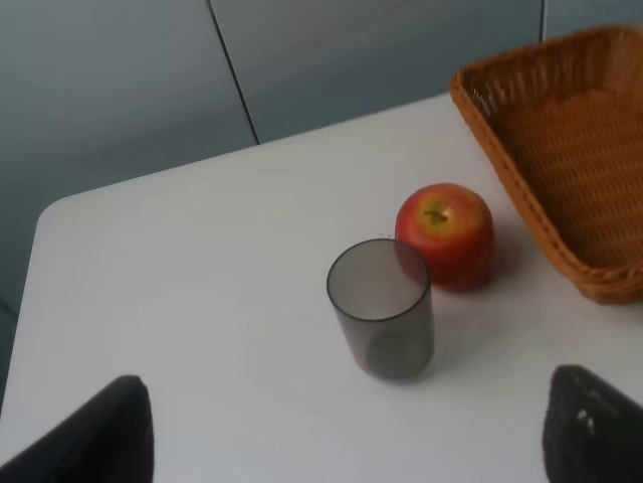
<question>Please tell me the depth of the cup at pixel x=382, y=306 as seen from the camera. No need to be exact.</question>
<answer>18 inches</answer>
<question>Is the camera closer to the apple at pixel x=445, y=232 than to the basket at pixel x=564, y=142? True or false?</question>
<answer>True</answer>
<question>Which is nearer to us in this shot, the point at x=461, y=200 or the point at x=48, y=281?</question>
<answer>The point at x=461, y=200</answer>
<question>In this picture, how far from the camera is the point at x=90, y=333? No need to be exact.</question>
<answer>22 inches</answer>
